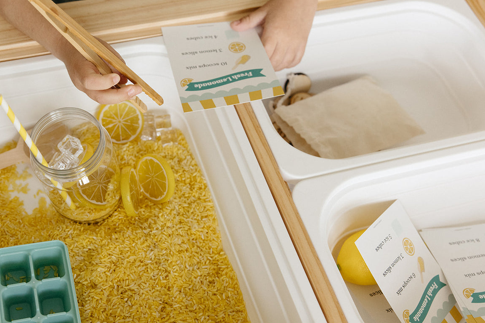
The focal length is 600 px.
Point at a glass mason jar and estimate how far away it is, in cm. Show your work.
Position in the image: (77, 164)
Opposite edges: (56, 110), (97, 221)
Size in the image = √((97 - 56)² + (221 - 110)²) = 118 px
True size ≈ 13.3 cm
Distance = focal length · true size / size in the image = 600 · 13.3 / 118 = 67.6 cm
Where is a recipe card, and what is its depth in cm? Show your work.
Position in the image: (218, 66)
Opposite edges: (165, 47), (280, 85)
Size in the image = √((280 - 165)² + (85 - 47)²) = 121 px
True size ≈ 13.6 cm
Distance = focal length · true size / size in the image = 600 · 13.6 / 121 = 67.4 cm
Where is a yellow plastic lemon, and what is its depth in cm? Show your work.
Position in the image: (353, 263)
Opposite edges: (345, 239), (361, 284)
Size in the image = √((361 - 345)² + (284 - 239)²) = 48 px
True size ≈ 5.0 cm
Distance = focal length · true size / size in the image = 600 · 5.0 / 48 = 62.5 cm
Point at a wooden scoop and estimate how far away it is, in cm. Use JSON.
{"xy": [5, 158], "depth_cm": 69.5}
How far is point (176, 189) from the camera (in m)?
0.705
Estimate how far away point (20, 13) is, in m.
0.666
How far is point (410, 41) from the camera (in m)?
0.793
